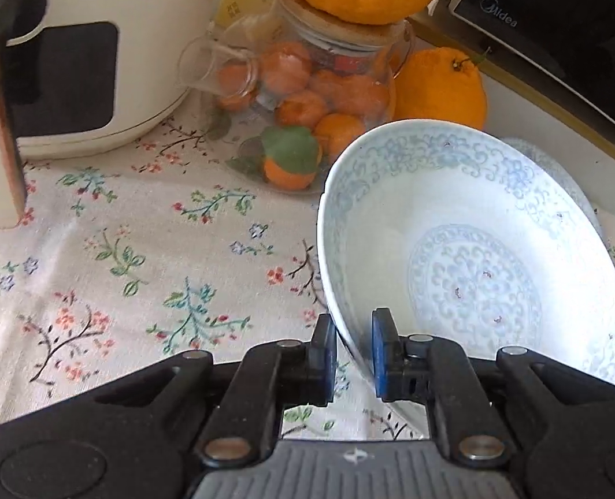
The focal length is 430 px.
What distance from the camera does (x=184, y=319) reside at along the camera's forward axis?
229mm

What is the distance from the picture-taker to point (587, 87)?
0.34 m

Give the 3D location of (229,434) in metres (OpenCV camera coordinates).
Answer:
(-0.014, 0.031, 0.067)

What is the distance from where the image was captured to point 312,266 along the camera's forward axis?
0.27 m

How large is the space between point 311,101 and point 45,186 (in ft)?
0.57

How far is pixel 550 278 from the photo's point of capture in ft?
0.65

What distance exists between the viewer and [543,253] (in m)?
0.20

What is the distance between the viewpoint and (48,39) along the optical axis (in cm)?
16.2

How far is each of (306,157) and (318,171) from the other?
2.5 centimetres

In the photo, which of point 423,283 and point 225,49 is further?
point 225,49

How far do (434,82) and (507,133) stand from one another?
7.17 inches

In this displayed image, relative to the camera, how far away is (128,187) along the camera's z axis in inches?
9.66

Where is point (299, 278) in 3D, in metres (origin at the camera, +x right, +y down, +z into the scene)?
(-0.005, 0.018, 0.264)

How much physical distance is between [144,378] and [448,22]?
446 millimetres

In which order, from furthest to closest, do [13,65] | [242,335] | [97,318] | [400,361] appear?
[242,335]
[97,318]
[13,65]
[400,361]

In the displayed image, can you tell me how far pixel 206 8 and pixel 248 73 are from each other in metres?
0.05

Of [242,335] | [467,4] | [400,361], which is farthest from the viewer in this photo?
[467,4]

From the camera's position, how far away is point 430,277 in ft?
0.62

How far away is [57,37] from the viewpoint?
163 mm

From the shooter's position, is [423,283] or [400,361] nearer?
[400,361]

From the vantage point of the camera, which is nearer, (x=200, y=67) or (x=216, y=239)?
(x=200, y=67)

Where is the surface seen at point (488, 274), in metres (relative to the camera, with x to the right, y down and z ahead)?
(0.088, 0.013, 0.198)

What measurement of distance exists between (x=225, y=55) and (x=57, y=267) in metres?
0.15
